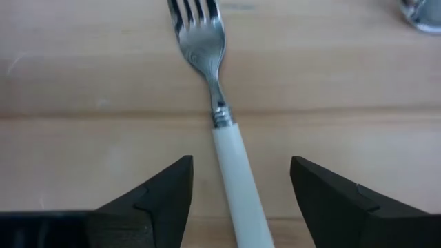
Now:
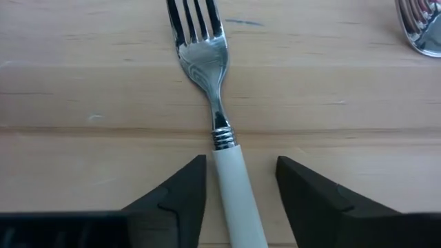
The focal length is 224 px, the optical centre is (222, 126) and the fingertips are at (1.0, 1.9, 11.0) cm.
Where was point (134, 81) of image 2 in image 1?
[139, 67]
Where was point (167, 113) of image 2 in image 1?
[170, 96]
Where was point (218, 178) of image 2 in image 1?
[217, 156]
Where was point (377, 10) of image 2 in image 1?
out of view
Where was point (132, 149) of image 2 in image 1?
[140, 130]
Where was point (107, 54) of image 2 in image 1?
[114, 43]
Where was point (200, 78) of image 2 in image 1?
[199, 61]
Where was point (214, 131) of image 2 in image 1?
[213, 111]
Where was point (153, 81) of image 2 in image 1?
[157, 67]
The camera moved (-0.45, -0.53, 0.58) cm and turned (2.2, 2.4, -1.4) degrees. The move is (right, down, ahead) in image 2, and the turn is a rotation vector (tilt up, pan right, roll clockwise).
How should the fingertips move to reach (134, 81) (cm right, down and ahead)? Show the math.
In image 1: (139, 67)
Lens distortion: small
Corrected for the turn = (139, 67) rotated by (-2.2, -2.4, 1.4) degrees = (130, 73)
Parallax in y = 73 - 81 = -8 px, too small to triangulate
Depth ~ 10.0 cm
Right of the camera = (x - centre x) * depth / focal length = (134 - 222) * 10.0 / 224 = -3.9 cm
Down from the camera = (y - centre y) * depth / focal length = (81 - 126) * 10.0 / 224 = -2.0 cm
Offset = (right, down, depth) - fingertips = (-3.9, -2.0, 10.0) - (1.0, 1.9, 11.0) = (-4.9, -3.9, -1.0) cm
Is that point where the fingertips would close? no
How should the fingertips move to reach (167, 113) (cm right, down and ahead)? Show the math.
In image 1: (170, 96)
Lens distortion: small
Corrected for the turn = (170, 96) rotated by (-2.2, -2.4, 1.4) degrees = (161, 103)
Parallax in y = 103 - 113 = -10 px
Pixels from centre = 103 - 126 = -23 px
Depth = (focal length * move down - pixels from centre * move ahead) / parallax = (224 * (-0.53) - (-23) * 0.58) / (-10) = (-118.72 - (-13.34)) / (-10) = -105.38 / (-10) = 10.5 cm
Right of the camera = (x - centre x) * depth / focal length = (167 - 222) * 10.5 / 224 = -2.6 cm
Down from the camera = (y - centre y) * depth / focal length = (113 - 126) * 10.5 / 224 = -0.6 cm
Offset = (right, down, depth) - fingertips = (-2.6, -0.6, 10.5) - (1.0, 1.9, 11.0) = (-3.6, -2.5, -0.5) cm
Is that point where the fingertips would close? no
